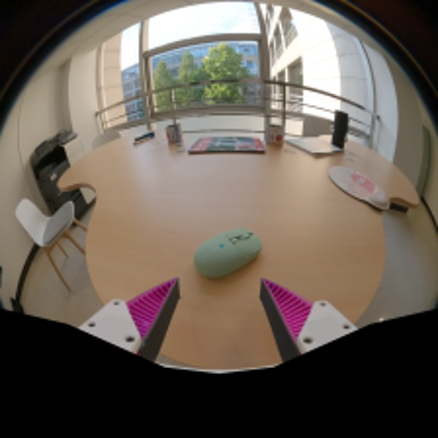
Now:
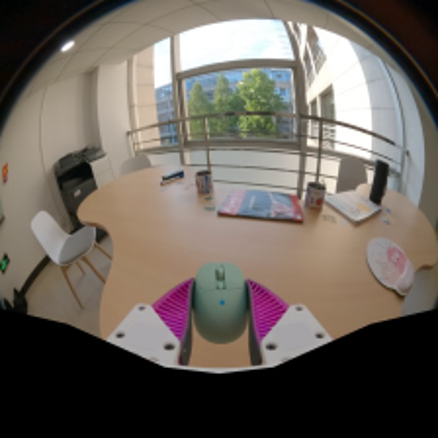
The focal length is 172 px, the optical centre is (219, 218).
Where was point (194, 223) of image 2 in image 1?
[168, 161]
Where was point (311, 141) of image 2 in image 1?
[276, 104]
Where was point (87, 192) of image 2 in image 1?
[62, 171]
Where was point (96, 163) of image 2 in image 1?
[69, 145]
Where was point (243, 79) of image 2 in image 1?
[209, 54]
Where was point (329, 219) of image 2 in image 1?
[290, 152]
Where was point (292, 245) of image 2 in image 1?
[256, 166]
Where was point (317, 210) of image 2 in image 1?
[278, 146]
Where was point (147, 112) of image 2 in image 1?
[113, 92]
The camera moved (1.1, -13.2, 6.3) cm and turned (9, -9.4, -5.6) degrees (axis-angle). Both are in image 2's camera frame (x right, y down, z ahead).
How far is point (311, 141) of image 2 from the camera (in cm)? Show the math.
Same point in image 1: (276, 104)
Lens distortion: too large to triangulate
Depth by eye ≈ 150.3 cm
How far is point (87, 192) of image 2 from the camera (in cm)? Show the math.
Same point in image 1: (62, 171)
Lens distortion: too large to triangulate
Depth by eye ≈ 142.6 cm
